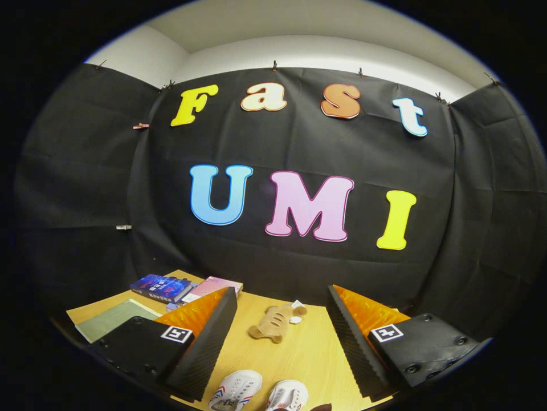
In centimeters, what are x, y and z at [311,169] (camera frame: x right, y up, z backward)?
(15.8, 17.3, -75.1)

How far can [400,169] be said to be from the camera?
664 millimetres

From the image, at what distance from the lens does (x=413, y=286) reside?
63.9 cm

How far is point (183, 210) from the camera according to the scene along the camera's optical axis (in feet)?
2.993

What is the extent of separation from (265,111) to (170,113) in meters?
0.674

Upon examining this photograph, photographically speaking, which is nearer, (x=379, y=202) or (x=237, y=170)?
(x=379, y=202)

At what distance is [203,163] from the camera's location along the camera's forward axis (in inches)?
34.31

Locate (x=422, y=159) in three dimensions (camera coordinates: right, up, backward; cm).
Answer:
(67.5, 25.4, -63.1)

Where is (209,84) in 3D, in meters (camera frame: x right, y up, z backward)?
(-0.413, 0.861, -0.876)

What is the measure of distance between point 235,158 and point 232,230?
37.7cm

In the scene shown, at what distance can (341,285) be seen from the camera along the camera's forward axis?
727 mm

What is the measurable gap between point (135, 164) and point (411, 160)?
1.543 metres

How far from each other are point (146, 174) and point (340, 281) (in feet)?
4.230

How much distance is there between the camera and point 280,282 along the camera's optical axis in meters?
0.794

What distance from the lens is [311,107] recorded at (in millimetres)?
739

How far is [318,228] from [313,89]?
0.764 metres

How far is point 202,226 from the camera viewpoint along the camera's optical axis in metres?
0.884

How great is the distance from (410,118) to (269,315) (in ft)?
3.746

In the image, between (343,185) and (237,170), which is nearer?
(343,185)

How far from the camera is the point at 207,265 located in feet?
2.922
